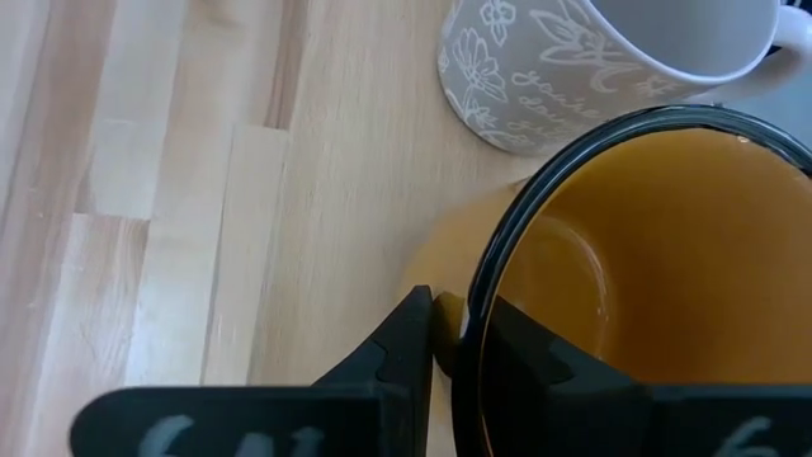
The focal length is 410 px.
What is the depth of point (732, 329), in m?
0.125
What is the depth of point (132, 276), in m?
0.269
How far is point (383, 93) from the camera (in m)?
0.186
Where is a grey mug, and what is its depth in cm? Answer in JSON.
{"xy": [572, 64], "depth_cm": 12.5}
